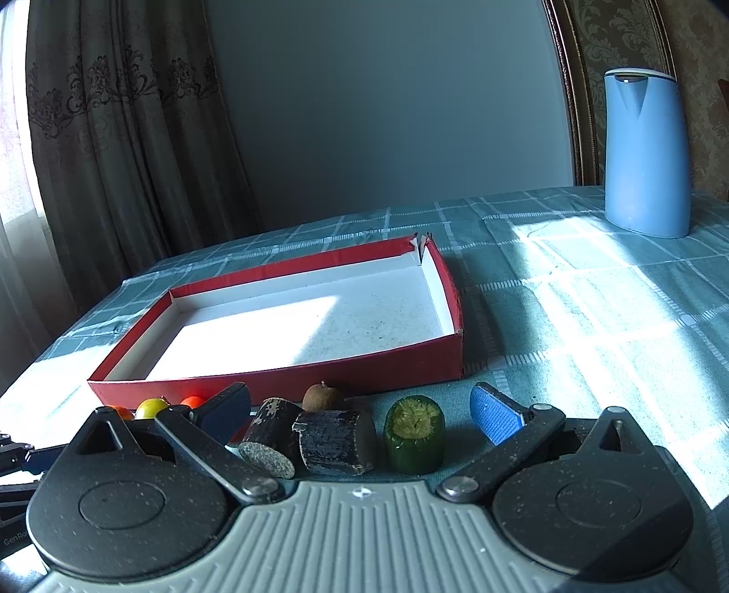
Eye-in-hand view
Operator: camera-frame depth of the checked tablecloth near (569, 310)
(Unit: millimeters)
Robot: The checked tablecloth near (569, 310) sits about 238 millimeters away.
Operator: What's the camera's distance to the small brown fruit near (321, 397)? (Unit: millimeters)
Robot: Roughly 191 millimeters.
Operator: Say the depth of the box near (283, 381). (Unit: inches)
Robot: 8.1 inches or so.
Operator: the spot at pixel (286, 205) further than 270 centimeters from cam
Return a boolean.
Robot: False
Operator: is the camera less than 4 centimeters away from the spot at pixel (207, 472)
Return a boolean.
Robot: False
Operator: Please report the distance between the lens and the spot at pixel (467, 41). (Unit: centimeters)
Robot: That's 78.1 centimeters.
